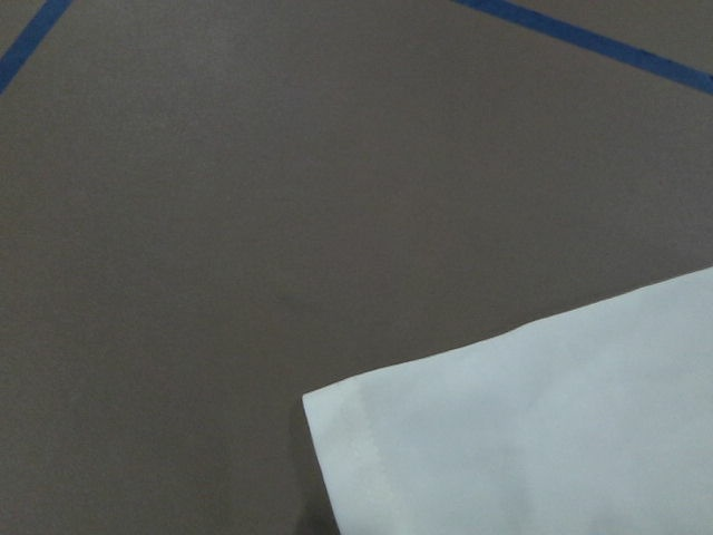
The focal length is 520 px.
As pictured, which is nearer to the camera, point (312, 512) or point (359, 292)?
point (312, 512)

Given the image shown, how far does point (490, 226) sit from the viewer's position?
19.4 centimetres

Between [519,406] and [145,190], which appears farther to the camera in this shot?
[145,190]

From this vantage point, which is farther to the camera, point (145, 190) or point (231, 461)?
point (145, 190)

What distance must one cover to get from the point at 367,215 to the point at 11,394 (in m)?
0.137

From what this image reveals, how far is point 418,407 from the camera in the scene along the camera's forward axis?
0.172m

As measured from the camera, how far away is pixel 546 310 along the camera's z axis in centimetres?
18.5

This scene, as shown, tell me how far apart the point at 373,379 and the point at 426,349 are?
2.1 cm

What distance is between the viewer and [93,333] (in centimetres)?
18.0

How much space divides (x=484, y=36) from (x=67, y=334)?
0.660ft

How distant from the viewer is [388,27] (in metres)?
0.221

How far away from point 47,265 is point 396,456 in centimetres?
14.1

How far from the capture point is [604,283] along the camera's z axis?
188 mm

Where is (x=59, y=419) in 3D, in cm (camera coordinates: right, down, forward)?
(-9.9, 5.0, 17.2)

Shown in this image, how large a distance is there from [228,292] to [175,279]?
20mm

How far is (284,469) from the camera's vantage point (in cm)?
16.8

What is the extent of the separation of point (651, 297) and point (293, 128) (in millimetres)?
147

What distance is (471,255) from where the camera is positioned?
0.626ft

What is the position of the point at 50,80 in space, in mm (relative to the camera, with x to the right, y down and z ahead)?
(-125, -78, 211)

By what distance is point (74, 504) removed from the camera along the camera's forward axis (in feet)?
0.537

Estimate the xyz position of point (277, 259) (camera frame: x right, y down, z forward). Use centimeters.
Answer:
(-2.9, -0.4, 18.9)
